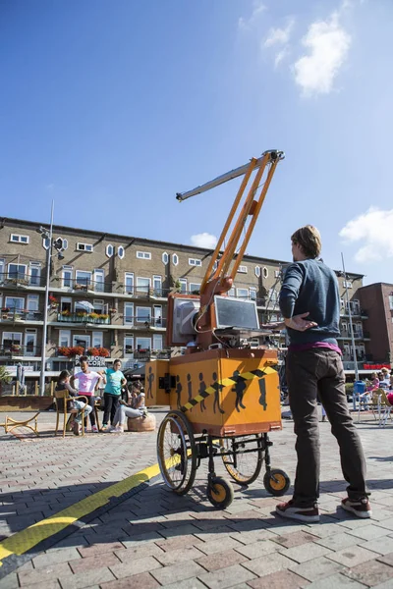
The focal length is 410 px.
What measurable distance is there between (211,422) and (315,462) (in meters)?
0.91

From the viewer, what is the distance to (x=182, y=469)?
12.5 ft

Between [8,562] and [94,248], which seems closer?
[8,562]

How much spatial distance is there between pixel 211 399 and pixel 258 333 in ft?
2.64

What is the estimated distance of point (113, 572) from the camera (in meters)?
2.28

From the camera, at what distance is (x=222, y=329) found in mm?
4039

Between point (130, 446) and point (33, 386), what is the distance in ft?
101

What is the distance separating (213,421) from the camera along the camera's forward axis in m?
3.49

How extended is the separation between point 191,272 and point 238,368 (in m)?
40.8

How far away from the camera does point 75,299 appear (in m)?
38.9

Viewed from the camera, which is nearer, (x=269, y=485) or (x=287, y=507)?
(x=287, y=507)

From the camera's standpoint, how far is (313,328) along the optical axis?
3.23 meters

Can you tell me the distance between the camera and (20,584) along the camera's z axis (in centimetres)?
219

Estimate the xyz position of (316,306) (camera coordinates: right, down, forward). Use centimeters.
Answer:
(96, 10, 329)

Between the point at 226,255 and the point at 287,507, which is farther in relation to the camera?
the point at 226,255

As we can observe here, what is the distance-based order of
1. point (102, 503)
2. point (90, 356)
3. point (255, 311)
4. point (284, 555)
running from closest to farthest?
1. point (284, 555)
2. point (102, 503)
3. point (255, 311)
4. point (90, 356)

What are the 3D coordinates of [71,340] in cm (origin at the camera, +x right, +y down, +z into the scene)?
(-1147, 418, 3778)

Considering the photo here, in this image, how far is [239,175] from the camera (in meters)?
5.38

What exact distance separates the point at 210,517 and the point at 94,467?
2798mm

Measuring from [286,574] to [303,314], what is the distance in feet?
5.54

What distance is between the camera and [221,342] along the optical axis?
401 cm

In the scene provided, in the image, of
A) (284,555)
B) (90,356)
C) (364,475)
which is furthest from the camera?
(90,356)

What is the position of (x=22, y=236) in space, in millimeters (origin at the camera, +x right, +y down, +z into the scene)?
(-15878, -5322, 37562)
